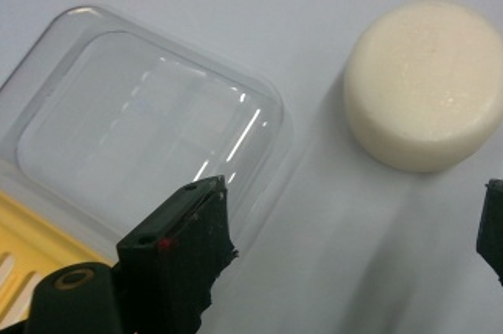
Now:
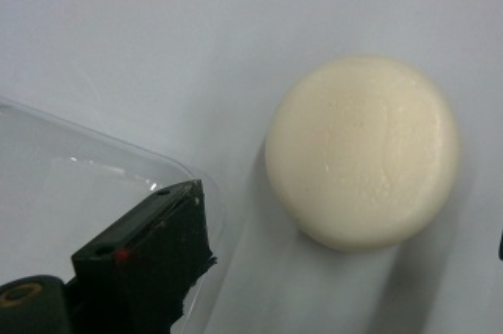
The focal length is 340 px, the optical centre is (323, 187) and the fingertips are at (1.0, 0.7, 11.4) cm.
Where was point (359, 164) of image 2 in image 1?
[429, 80]
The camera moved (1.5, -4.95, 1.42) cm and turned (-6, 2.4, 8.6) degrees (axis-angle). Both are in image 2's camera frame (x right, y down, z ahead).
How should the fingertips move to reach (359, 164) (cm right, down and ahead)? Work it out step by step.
Match in image 1: (429, 80)
Lens distortion: small
Corrected for the turn = (429, 80) rotated by (6, -2.4, -8.6) degrees = (397, 27)
Disparity in y = 27 - 164 = -137 px
Pixels from centre = 27 - 187 = -160 px
Depth = (focal length · move down - pixels from centre · move ahead) / disparity = (340 · (-4.95) - (-160) · 1.42) / (-137) = (-1683 - (-227.2)) / (-137) = -1455.8 / (-137) = 10.6 cm
Right of the camera = (x - centre x) · depth / focal length = (359 - 323) · 10.6 / 340 = 1.1 cm
Down from the camera = (y - centre y) · depth / focal length = (164 - 187) · 10.6 / 340 = -0.7 cm
From the fingertips = (right, down, depth) - fingertips = (1.1, -0.7, 10.6) - (1.0, 0.7, 11.4) = (0.1, -1.4, -0.8) cm
Is that point where the fingertips would close? maybe
